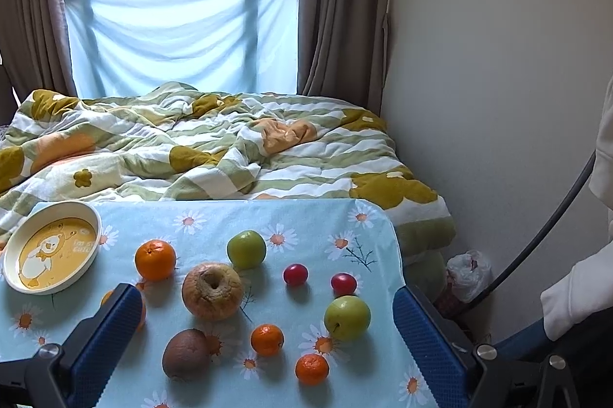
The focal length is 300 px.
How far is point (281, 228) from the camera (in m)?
0.47
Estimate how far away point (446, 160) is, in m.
0.89
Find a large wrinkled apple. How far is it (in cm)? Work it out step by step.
Location: (212, 291)
Opposite edges: (182, 286), (242, 297)
Span in the image = sqrt((242 - 182)^2 + (297 - 286)^2) = 61 px
Real span ≈ 7.0 cm
Depth = focal length * real span / span in the image = 300 * 7.0 / 61 = 34.4 cm
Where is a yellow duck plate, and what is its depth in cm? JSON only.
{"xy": [51, 246], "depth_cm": 40.9}
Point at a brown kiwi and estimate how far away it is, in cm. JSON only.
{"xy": [186, 354], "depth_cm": 27.8}
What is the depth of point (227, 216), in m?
0.49
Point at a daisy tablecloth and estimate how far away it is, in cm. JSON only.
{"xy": [236, 401], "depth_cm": 26.9}
